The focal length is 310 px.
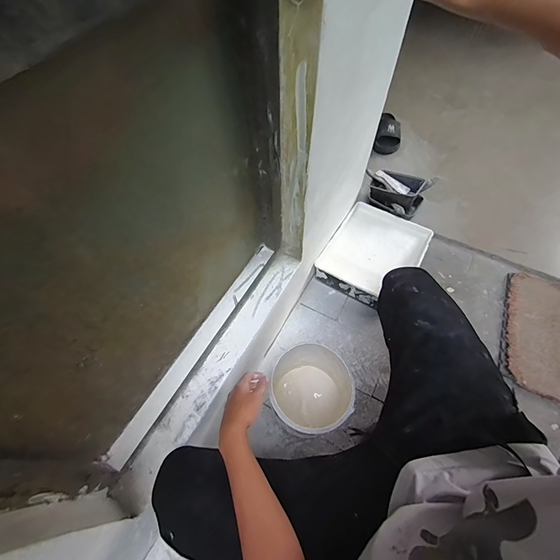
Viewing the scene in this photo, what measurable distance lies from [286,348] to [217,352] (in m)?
0.285

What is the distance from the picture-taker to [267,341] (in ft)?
2.927

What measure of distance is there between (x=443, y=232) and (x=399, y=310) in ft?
2.138

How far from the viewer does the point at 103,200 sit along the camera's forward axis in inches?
12.67

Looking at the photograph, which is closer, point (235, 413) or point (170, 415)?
point (235, 413)

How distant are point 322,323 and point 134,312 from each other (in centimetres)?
60.9

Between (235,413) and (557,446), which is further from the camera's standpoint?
(557,446)

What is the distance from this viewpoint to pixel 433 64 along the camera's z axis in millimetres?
1582

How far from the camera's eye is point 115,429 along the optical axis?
530 mm

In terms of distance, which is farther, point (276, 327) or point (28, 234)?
point (276, 327)

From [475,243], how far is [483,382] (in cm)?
74.7

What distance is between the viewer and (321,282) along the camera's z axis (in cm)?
101.5

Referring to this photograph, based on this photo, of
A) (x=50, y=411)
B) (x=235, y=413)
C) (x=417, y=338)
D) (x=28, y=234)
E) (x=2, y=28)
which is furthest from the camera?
(x=417, y=338)

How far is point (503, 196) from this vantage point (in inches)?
47.24

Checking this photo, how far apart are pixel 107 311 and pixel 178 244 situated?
136mm

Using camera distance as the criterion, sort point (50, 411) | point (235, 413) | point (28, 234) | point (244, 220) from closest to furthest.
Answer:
point (28, 234)
point (50, 411)
point (235, 413)
point (244, 220)

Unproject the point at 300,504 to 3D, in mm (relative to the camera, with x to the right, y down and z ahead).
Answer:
(30, 333, 461)

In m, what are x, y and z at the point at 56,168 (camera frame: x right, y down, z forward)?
(-0.190, -0.095, 0.265)

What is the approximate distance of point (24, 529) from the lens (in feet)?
1.146

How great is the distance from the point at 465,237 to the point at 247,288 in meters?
0.848

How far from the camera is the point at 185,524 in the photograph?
1.512 feet

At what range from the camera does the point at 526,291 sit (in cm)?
98.8

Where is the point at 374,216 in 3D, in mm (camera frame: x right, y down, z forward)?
(338, -229, 1118)
